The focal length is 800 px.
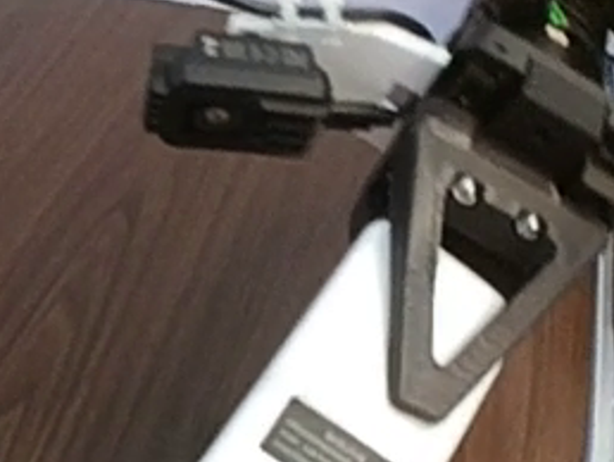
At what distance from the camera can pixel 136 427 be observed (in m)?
0.36

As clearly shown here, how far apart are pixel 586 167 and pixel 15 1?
562mm

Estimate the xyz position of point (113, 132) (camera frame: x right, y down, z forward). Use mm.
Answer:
(-126, -67, 517)

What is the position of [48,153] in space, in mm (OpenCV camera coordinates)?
(-164, -53, 497)

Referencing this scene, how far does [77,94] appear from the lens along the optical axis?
21.50 inches

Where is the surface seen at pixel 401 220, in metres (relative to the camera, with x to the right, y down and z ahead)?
(0.026, -0.003, 0.222)

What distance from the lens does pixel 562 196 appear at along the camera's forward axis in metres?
0.23

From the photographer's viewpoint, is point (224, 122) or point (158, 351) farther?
point (158, 351)

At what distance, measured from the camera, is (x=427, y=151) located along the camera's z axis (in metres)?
0.22

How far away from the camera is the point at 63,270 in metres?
0.43

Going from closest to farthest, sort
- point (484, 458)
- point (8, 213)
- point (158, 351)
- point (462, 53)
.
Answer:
point (462, 53), point (484, 458), point (158, 351), point (8, 213)

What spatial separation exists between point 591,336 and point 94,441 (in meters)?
0.27

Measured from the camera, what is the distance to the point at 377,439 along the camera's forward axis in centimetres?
20.0

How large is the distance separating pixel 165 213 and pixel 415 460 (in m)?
0.29

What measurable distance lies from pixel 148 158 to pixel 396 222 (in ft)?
1.00

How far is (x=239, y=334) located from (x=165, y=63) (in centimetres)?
20.2

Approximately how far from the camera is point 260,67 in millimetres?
232

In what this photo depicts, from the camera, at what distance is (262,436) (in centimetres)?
19.3

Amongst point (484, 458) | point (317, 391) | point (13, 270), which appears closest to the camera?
point (317, 391)

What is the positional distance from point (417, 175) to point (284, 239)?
0.24 meters

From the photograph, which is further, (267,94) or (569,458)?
(569,458)

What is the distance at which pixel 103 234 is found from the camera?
17.64 inches

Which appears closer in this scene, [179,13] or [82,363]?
[82,363]
